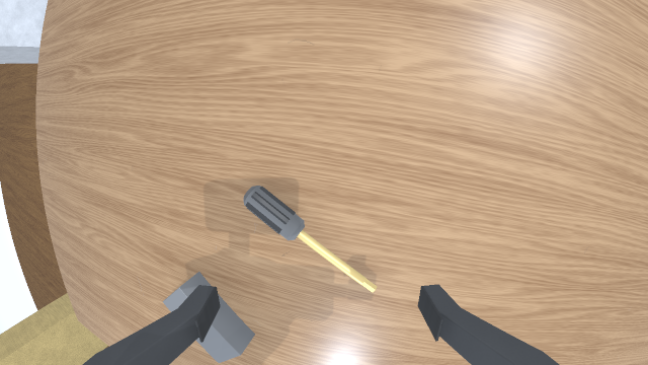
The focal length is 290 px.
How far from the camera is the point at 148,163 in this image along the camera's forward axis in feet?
0.718

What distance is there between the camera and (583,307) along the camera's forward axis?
0.152 metres

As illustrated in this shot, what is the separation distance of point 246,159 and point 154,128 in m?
0.094

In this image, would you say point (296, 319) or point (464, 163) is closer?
point (464, 163)

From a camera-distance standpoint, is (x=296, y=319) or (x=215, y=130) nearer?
(x=215, y=130)

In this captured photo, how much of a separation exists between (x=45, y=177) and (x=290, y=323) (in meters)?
0.416

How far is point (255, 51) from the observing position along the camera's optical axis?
17.4cm

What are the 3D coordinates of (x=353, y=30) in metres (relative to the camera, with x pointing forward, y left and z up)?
(0.157, -0.018, 0.091)

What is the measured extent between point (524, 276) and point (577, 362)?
0.480ft

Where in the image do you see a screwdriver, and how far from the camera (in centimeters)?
[294,228], 17.8 centimeters

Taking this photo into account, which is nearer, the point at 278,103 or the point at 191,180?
the point at 278,103

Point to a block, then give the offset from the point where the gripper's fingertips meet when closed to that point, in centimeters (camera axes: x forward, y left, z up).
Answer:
[224, 327], offset (10.7, 8.1, -7.6)

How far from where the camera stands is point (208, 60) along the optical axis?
0.604ft

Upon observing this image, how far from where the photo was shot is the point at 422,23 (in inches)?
5.75

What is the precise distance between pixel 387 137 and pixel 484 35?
0.289 feet

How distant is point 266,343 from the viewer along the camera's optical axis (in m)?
0.231

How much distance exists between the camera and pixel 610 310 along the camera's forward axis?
14.5cm

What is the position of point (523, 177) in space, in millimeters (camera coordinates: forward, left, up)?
(150, -124, 3)

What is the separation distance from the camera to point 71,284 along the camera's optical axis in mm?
335
